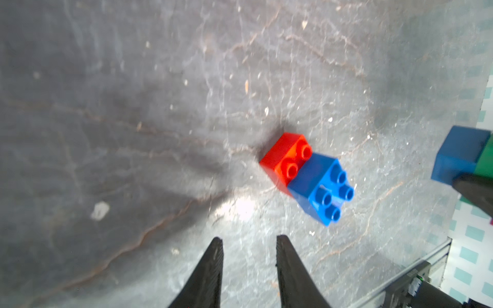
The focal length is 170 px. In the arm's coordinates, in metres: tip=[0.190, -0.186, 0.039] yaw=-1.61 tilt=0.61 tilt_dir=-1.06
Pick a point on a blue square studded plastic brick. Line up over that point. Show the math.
Blue square studded plastic brick: pixel (317, 186)
Spot straight below the gripper: (227, 221)
Offset right in the picture ≈ 0.044 m
Offset up in the picture ≈ 0.027 m
Picture right, in the arm's axes = (cos(yaw), sin(yaw)) = (cos(-1.61), sin(-1.61)) = (-0.039, -0.999)
Picture up, in the arm's axes = (-sin(yaw), cos(yaw)) = (0.999, -0.039)
Move = offset right · picture right + offset up · picture up = 0.044 · (-0.039, -0.999) + 0.027 · (0.999, -0.039) = (0.025, -0.045) m
Goal = tip + move = (0.190, -0.186) + (0.025, -0.045) = (0.215, -0.231) m
Distance to move = √(0.025² + (-0.045)²) = 0.051 m
Lined up to begin with (within 0.02 m)? 0.051 ≥ 0.02, so no
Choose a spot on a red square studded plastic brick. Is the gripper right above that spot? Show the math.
Red square studded plastic brick: pixel (280, 157)
Spot straight below the gripper: (227, 221)
Offset right in the picture ≈ 0.032 m
Offset up in the picture ≈ 0.042 m
Picture right, in the arm's axes = (cos(yaw), sin(yaw)) = (cos(-1.61), sin(-1.61)) = (-0.039, -0.999)
Picture up, in the arm's axes = (-sin(yaw), cos(yaw)) = (0.999, -0.039)
Move = offset right · picture right + offset up · picture up = 0.032 · (-0.039, -0.999) + 0.042 · (0.999, -0.039) = (0.041, -0.034) m
Goal = tip + move = (0.190, -0.186) + (0.041, -0.034) = (0.231, -0.220) m
Distance to move = √(0.041² + (-0.034)²) = 0.053 m
Lined up (within 0.02 m)? 0.053 ≥ 0.02, so no
